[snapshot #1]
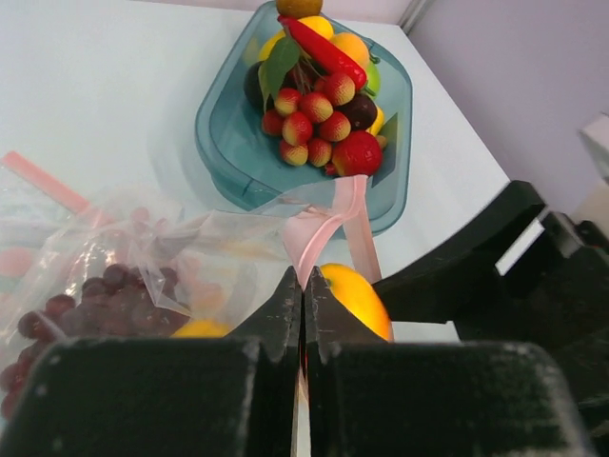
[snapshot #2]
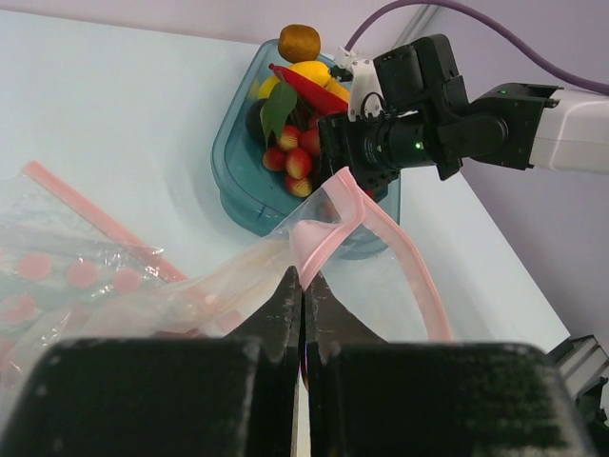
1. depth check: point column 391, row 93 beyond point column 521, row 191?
No
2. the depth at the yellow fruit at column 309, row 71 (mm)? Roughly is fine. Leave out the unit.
540
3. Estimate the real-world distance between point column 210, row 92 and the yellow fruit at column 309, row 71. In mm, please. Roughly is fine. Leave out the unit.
154
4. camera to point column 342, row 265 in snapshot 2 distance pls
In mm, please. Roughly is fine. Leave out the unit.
501
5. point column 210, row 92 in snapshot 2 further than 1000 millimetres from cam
No
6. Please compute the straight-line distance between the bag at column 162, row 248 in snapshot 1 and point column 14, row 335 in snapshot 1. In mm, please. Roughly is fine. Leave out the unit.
131
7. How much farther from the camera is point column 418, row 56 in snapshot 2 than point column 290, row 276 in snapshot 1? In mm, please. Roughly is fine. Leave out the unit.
196
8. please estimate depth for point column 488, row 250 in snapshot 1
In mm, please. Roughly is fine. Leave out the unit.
190
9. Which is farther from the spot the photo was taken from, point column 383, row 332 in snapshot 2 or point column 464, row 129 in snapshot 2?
point column 383, row 332 in snapshot 2
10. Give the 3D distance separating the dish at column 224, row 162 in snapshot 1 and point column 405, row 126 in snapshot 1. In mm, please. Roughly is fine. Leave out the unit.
266
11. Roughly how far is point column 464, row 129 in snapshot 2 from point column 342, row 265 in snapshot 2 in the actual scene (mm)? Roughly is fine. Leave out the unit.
245
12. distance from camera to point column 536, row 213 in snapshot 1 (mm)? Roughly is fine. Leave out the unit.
176
